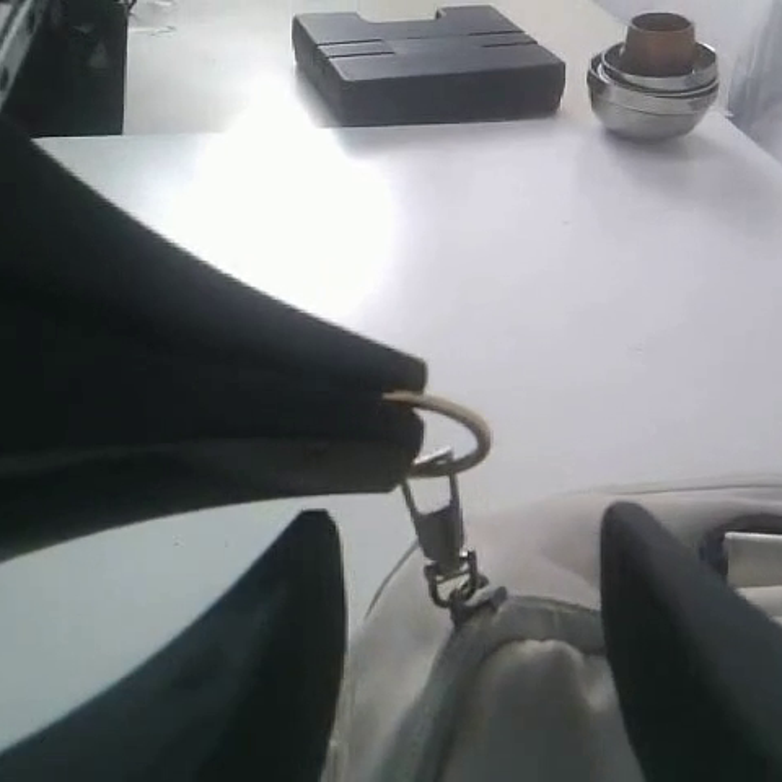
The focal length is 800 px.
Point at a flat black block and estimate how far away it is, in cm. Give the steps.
Pixel: (429, 62)
Endpoints: (303, 72), (559, 59)
Span in pixels = sqrt((559 - 303)**2 + (72 - 59)**2) = 256 px
Actual span ~ 29.3 cm
Distance from the camera = focal length * actual span / span in pixels = 800 * 29.3 / 256 = 91.6 cm
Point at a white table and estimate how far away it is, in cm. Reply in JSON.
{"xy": [623, 277], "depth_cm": 67.5}
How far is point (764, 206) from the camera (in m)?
0.800
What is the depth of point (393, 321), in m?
0.605
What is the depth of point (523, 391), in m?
0.554
